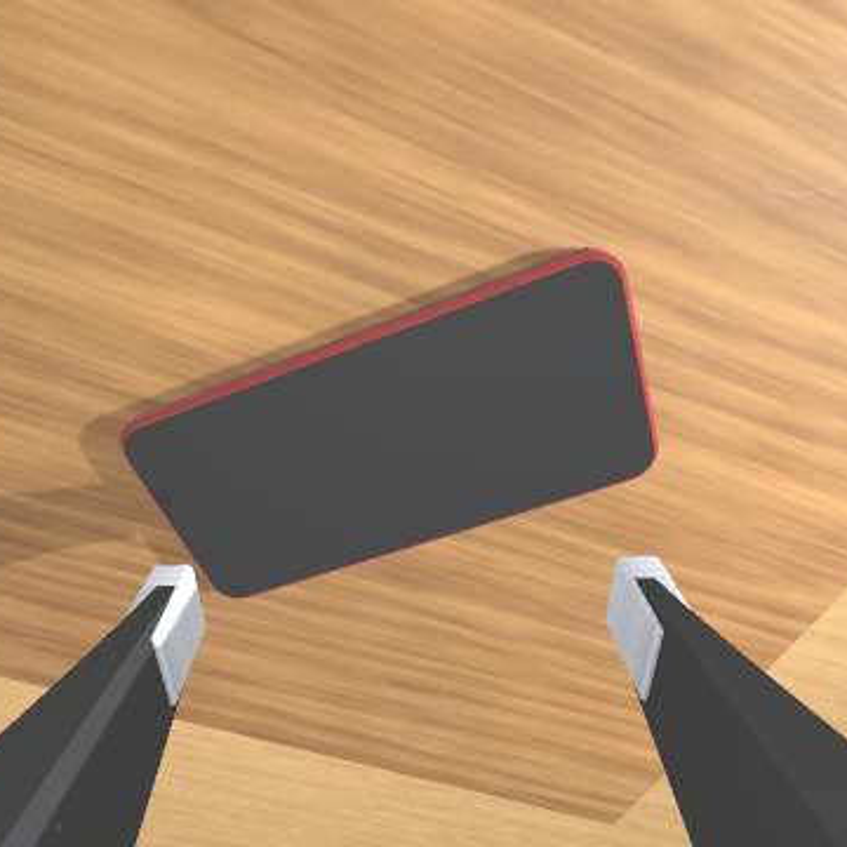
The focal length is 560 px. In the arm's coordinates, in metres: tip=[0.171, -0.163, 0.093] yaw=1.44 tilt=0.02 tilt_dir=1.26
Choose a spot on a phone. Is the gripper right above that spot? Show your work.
Phone: at (405, 429)
Spot straight below the gripper: (396, 460)
Error right in the image ≈ 0.004 m
Error up in the image ≈ 0.011 m
Image right, in the arm's axes = (cos(yaw), sin(yaw)) = (cos(1.44), sin(1.44)) = (0.130, 0.991)
Image up, in the arm's axes = (-sin(yaw), cos(yaw)) = (-0.991, 0.130)
Move = error right × image right + error up × image up = 0.004 × (0.130, 0.991) + 0.011 × (-0.991, 0.130) = (-0.010, 0.005) m
Goal = tip + move = (0.171, -0.163) + (-0.010, 0.005) = (0.161, -0.158) m
Distance to move = √((-0.010)² + 0.005²) = 0.011 m
Lined up (within 0.02 m)? 0.011 < 0.02, so yes
